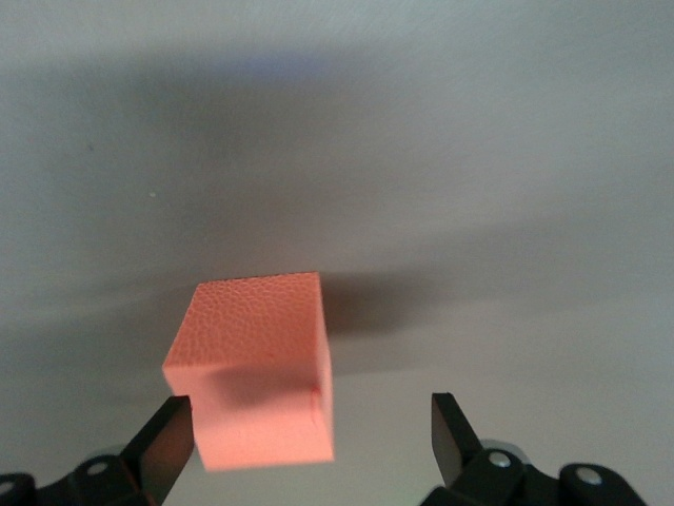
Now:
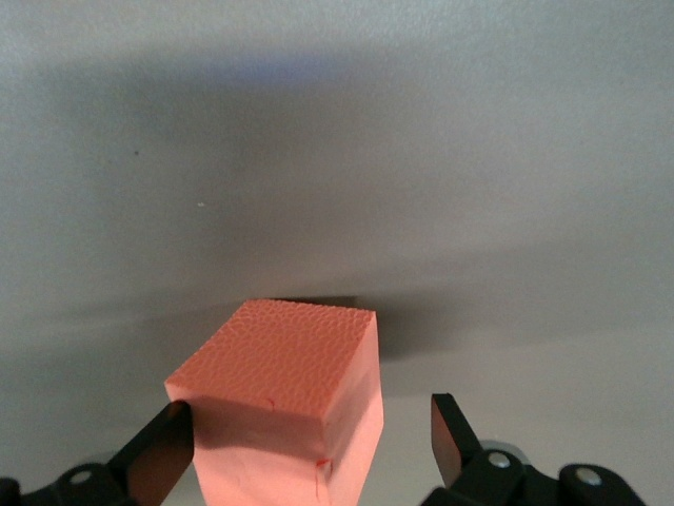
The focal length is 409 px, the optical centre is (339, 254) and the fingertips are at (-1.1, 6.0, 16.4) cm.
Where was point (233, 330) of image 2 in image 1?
[199, 312]
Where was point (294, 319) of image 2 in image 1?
[251, 292]
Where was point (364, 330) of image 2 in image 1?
[315, 288]
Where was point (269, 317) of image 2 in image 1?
[227, 295]
